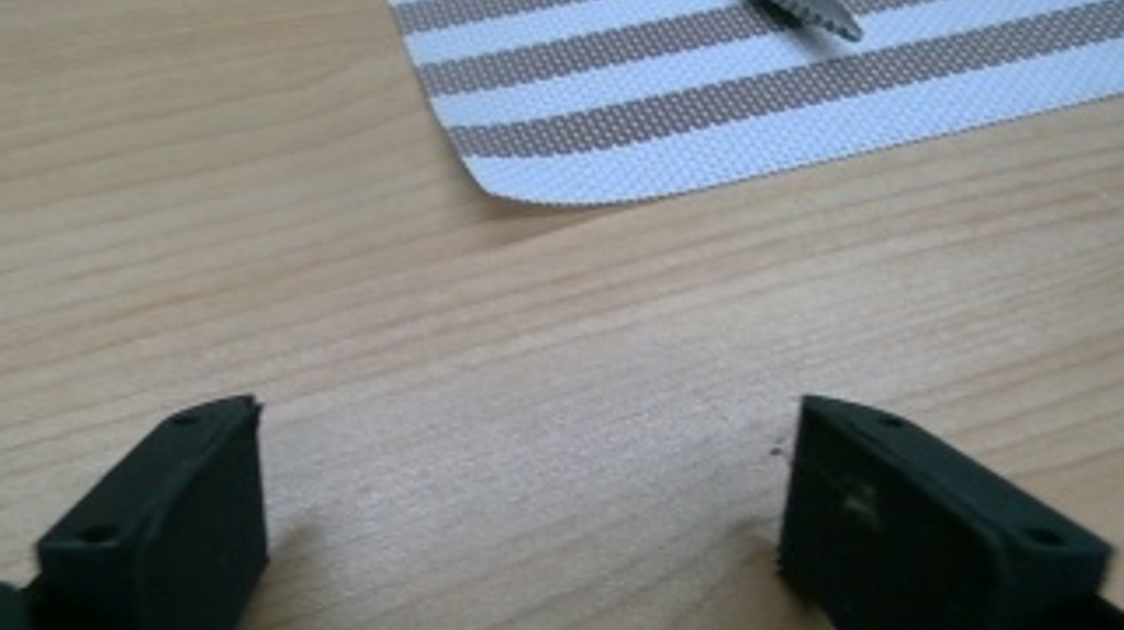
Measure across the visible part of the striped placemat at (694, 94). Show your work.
Real size ≈ 13.2 cm
Opposite edges: (428, 94), (1104, 94)
Size in the image = 1104 - 428 = 676 px
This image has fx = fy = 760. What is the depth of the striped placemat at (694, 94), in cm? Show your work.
Depth = focal length · real size / size in the image = 760 · 13.2 / 676 = 14.8 cm
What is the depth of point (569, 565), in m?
0.106
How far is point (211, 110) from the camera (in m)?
0.153
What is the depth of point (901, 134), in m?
0.144
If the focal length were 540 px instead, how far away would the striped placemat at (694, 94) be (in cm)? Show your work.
Depth = focal length · real size / size in the image = 540 · 13.2 / 676 = 10.5 cm
